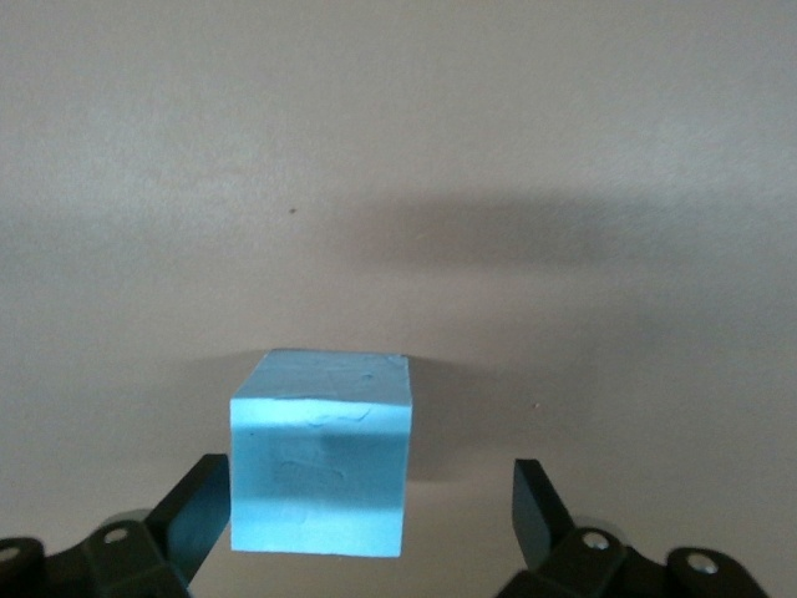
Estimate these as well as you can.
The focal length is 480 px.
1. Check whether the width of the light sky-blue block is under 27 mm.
No.
